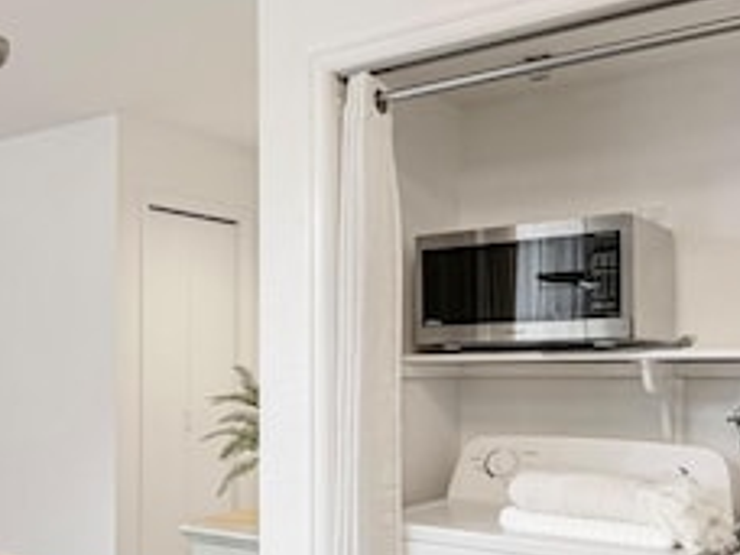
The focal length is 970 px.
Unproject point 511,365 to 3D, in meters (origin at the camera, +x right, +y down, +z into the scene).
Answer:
(0.39, 0.26, 3.00)

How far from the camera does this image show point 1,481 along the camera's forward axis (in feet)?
15.2

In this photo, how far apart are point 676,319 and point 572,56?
3.13 ft

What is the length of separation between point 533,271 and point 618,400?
0.61 meters

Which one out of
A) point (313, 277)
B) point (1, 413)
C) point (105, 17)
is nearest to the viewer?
point (313, 277)

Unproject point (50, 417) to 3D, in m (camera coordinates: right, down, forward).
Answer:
(-1.56, 0.68, 4.49)

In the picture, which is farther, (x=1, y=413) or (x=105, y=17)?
(x=1, y=413)

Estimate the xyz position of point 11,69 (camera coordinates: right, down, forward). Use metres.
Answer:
(-1.39, -0.81, 3.60)

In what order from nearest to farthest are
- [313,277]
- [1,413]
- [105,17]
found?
1. [313,277]
2. [105,17]
3. [1,413]

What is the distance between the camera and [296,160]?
2469mm

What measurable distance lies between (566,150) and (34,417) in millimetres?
2817

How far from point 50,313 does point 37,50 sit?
155 centimetres

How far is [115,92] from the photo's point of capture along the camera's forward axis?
400cm

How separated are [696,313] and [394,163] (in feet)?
3.18

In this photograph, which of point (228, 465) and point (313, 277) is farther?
point (228, 465)

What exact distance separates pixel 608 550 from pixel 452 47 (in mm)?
1151

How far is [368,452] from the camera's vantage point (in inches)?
91.9

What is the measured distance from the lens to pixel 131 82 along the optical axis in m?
3.86

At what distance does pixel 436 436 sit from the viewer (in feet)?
9.87

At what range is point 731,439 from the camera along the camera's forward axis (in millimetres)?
2869

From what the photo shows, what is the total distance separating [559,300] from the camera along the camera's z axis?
8.41ft

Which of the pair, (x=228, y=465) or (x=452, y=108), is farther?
(x=228, y=465)

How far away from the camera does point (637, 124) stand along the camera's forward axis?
3101 millimetres
